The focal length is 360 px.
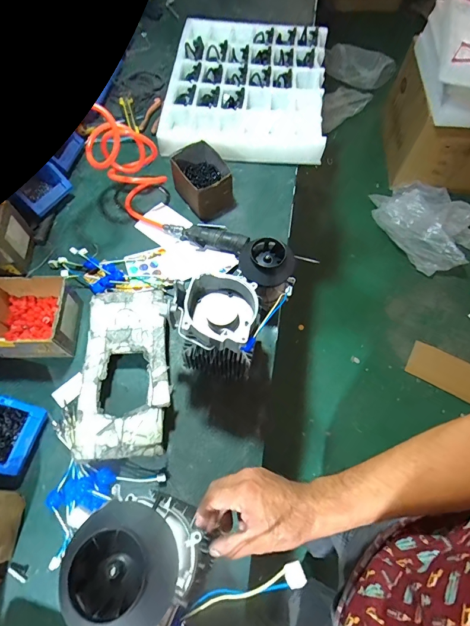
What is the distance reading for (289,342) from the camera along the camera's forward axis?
1.442 metres

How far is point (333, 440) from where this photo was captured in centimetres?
136.0

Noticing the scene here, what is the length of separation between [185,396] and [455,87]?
130.1 centimetres

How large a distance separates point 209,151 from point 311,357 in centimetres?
89.5

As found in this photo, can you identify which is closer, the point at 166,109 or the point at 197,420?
the point at 197,420

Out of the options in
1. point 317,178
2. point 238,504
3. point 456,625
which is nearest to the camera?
point 456,625

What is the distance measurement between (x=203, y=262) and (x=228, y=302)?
0.256m

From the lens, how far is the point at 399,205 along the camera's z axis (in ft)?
5.379

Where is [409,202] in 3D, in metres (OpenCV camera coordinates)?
(0.799, -0.506, 1.622)

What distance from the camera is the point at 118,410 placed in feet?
2.220

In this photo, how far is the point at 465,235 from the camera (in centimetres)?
174.4

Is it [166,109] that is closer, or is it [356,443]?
[166,109]

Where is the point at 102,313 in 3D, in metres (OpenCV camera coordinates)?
(-0.260, 0.002, 0.695)

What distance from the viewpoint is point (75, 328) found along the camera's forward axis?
0.721 meters

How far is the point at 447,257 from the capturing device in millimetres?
1570

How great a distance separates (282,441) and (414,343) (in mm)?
734

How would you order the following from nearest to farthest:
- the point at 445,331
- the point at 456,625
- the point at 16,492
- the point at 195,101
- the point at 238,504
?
the point at 456,625 → the point at 238,504 → the point at 16,492 → the point at 195,101 → the point at 445,331

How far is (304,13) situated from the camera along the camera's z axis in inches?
41.41

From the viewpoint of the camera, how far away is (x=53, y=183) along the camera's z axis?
0.829m

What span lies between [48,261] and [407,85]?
5.755ft

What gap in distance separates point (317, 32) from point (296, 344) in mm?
1007

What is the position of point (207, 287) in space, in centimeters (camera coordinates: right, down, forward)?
(-4.6, -4.4, 60.1)

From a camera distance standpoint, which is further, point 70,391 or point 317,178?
point 317,178
